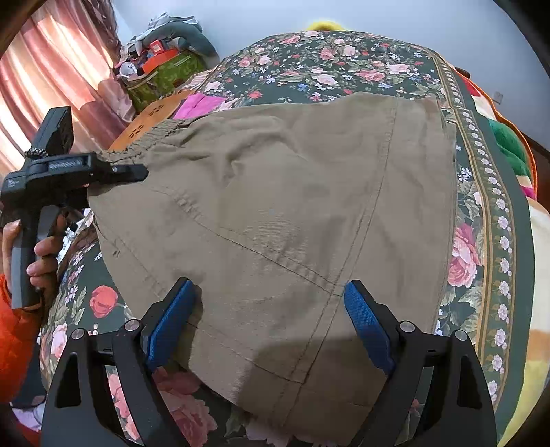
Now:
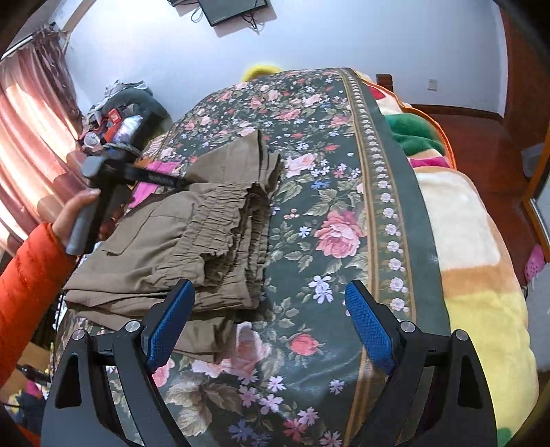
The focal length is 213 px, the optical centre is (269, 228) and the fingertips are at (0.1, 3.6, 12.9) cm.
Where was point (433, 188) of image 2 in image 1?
[538, 231]
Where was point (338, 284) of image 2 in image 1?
[449, 323]
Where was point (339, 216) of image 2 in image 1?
[457, 227]
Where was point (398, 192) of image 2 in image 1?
[514, 220]
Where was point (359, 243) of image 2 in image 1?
[476, 273]
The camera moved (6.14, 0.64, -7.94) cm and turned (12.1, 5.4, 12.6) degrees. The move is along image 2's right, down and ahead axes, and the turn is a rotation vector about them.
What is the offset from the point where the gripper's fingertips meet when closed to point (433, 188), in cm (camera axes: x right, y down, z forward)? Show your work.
Same point in image 1: (538, 231)
Lens distortion: too large to triangulate
Depth by eye ~ 16.6 cm
Right of the camera ~ 16.8 cm
Down from the camera ~ -4.0 cm
From the fingertips = (right, down, depth) - fingertips = (16.8, -4.0, 16.6) - (0.1, 3.6, 12.9) = (16.7, -7.6, 3.7) cm
Would closing now pinch that exact spot? no
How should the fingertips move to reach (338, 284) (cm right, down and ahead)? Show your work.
Same point in image 1: (449, 323)
Lens distortion: too large to triangulate
Depth by eye ~ 16.4 cm
Right of the camera ~ 5.7 cm
Down from the camera ~ 4.6 cm
From the fingertips = (right, down, depth) - fingertips = (5.7, 4.6, 16.4) - (0.1, 3.6, 12.9) = (5.6, 1.0, 3.5) cm
Would closing now pinch that exact spot? no
